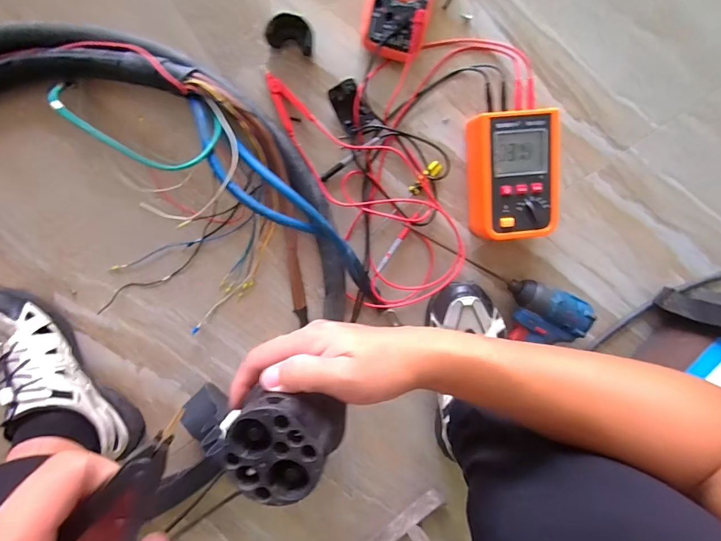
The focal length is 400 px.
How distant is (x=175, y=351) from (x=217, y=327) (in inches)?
2.72

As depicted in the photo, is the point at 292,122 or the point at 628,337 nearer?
the point at 292,122

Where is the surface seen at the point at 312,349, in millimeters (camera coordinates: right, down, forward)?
(-33, 54, 273)

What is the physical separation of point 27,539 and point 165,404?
18.36 inches

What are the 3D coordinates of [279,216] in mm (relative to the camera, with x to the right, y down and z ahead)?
(-91, -60, 450)

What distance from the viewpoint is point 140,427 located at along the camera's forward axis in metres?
0.57

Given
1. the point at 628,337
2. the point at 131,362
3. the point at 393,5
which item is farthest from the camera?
the point at 628,337

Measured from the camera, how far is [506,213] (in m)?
0.52

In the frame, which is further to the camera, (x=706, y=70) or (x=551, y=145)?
(x=706, y=70)

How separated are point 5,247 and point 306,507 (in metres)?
0.58

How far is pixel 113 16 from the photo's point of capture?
0.50 m

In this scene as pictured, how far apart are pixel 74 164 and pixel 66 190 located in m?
0.04

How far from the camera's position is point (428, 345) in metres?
0.28

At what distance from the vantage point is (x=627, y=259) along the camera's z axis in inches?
24.08

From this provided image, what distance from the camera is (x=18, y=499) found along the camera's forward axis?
157 millimetres

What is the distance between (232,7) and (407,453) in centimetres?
69.0

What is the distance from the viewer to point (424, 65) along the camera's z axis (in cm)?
53.5

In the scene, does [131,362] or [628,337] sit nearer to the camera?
[131,362]

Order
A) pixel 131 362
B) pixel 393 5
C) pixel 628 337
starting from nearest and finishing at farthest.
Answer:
pixel 393 5 → pixel 131 362 → pixel 628 337

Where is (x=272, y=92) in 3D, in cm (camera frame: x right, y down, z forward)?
(-11.2, -22.9, 51.7)

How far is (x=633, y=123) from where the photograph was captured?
579mm

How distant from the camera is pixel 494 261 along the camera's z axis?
1.950ft

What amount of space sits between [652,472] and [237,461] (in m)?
0.26
